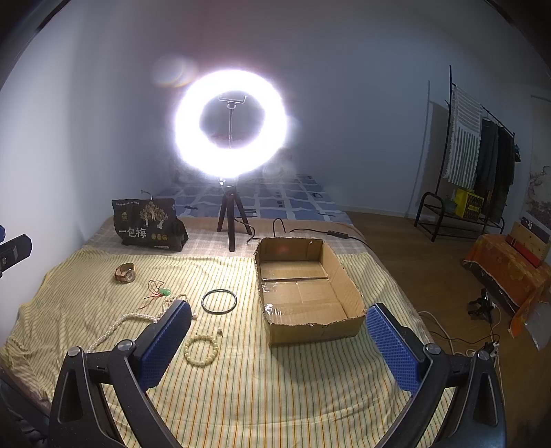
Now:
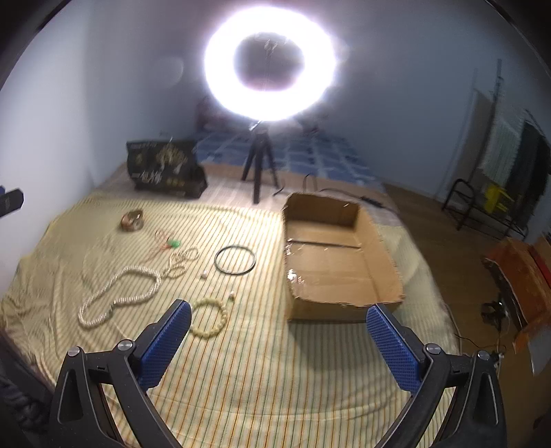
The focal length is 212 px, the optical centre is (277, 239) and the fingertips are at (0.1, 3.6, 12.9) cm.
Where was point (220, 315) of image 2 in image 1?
[212, 347]
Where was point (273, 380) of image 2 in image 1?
[263, 394]
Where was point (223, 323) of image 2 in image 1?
[215, 353]
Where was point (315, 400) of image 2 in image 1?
[302, 408]
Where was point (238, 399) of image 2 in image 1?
[235, 414]
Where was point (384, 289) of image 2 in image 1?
[350, 309]
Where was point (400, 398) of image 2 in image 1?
[385, 398]
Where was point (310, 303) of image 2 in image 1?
[283, 327]
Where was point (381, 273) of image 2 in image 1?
[347, 295]
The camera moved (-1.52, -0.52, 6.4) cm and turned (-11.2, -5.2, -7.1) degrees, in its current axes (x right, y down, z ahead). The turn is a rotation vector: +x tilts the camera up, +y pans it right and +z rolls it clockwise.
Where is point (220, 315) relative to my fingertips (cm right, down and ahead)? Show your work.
Match in image 1: (212, 347)
Lens distortion: too large to triangulate
Estimated depth ≈ 27.6 cm
Right of the camera ≈ -7.9 cm
Down from the camera ≈ 10.7 cm
From the fingertips = (right, down, depth) - fingertips = (-7.9, 10.7, 27.6) - (0.1, 3.6, 12.9) = (-8.0, 7.1, 14.7) cm
If I closed now, would that point be between the fingertips? no
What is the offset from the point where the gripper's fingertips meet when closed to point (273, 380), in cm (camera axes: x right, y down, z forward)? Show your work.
Match in image 1: (263, 394)
Lens distortion: too large to triangulate
Estimated depth ≈ 21.5 cm
Right of the camera ≈ -0.5 cm
Down from the camera ≈ 17.0 cm
From the fingertips = (right, down, depth) - fingertips = (-0.5, 17.0, 21.5) - (0.1, 3.6, 12.9) = (-0.6, 13.4, 8.6) cm
If I closed now, would that point be between the fingertips? no
